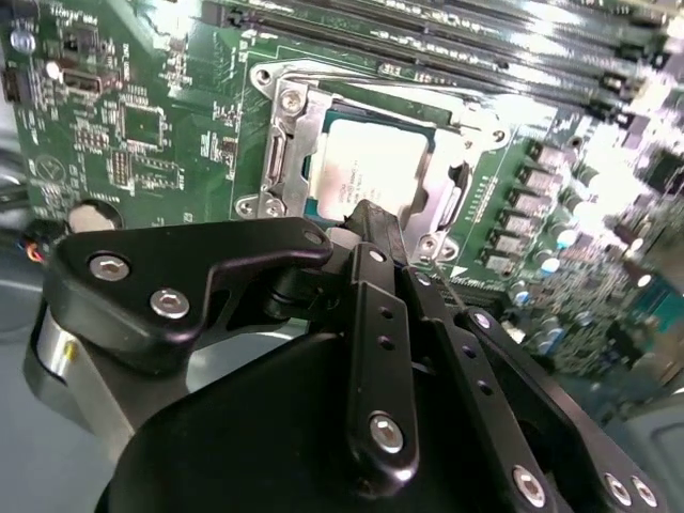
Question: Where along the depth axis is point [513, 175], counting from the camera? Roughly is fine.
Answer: 179mm.

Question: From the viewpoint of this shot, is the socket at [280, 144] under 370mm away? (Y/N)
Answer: Y.

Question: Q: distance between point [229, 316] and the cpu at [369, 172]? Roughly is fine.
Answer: 90mm.

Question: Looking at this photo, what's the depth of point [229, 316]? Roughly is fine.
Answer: 104mm.

